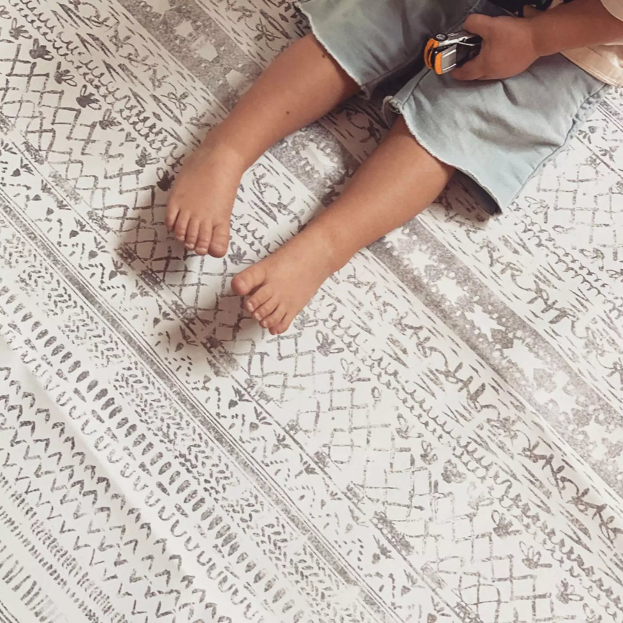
How distant is the toy car near (451, 50) from the spot at pixel (128, 44)? Answer in cm. Leave out the unit.
Answer:
32.4
how far away is the spot at pixel (539, 18) from the spot at pixel (143, 438)
Answer in cm. Leave out the unit.
Answer:
51.4
What's the distance to the toy car from the camera position? Answer in cm. Leave out the unit.
Answer:
84.4
So how far away from us is the spot at pixel (566, 220) in this picture? Answer in cm. Leave out the unit.
Answer:
93.7
What's the distance from my viewpoint to the spot at pixel (143, 438)? Answer in cm. Leave out the unit.
Answer:
86.4
Estimate depth: the spot at pixel (539, 18). Answer in cm. Leave out the unit.
Answer:
83.5
